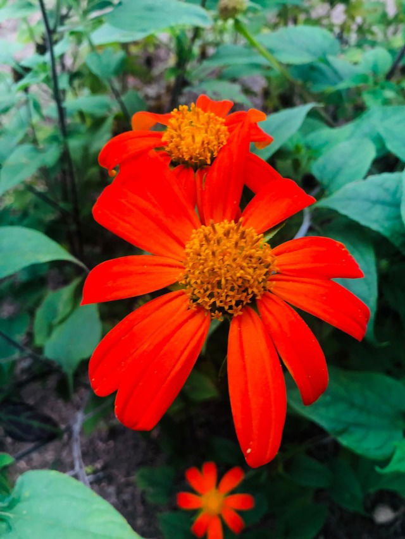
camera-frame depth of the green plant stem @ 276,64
Roughly 25.6 centimetres.
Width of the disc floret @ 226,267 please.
Roughly 2.2 centimetres.
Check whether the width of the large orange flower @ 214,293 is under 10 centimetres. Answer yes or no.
Yes.
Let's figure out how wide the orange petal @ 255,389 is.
Roughly 1.3 centimetres.
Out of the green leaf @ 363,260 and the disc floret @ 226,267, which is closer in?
The disc floret.
